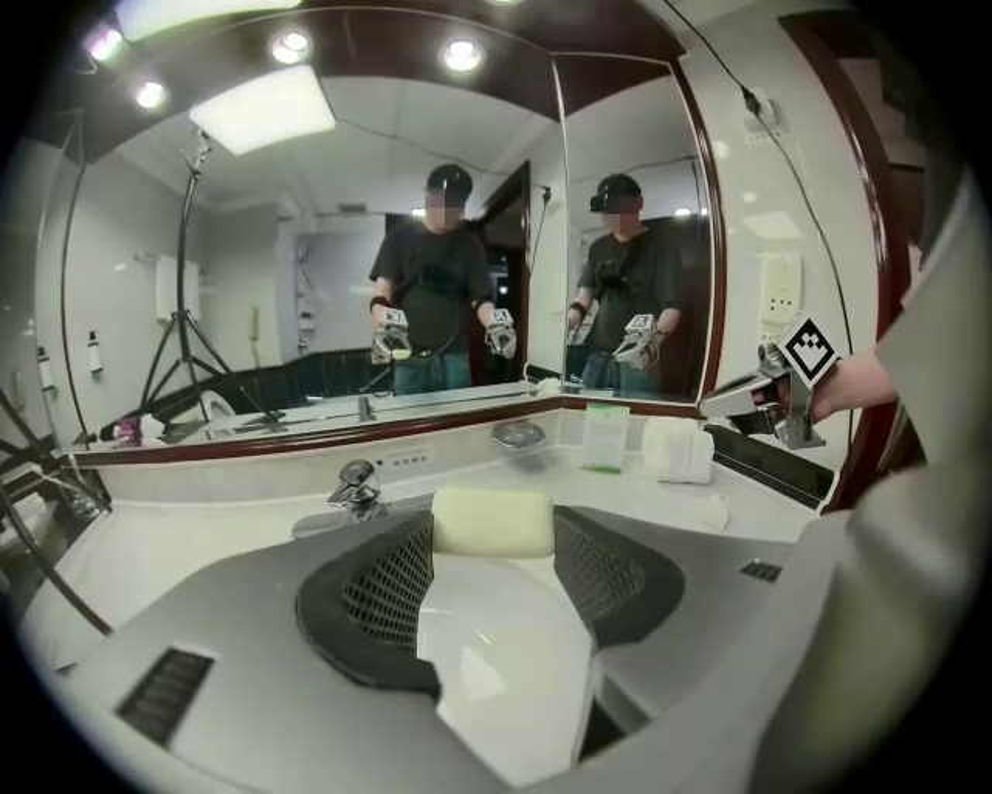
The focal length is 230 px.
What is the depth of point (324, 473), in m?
0.36
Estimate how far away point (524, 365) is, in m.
1.23
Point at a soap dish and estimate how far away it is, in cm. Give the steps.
Pixel: (520, 436)
Endpoints: (494, 437), (543, 431)
Span in the image = √((543 − 494)² + (437 − 431)²) = 49 px
Actual span ≈ 10.5 cm
Distance from the camera = focal length × actual span / span in the image = 230 × 10.5 / 49 = 49.3 cm
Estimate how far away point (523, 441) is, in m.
0.44
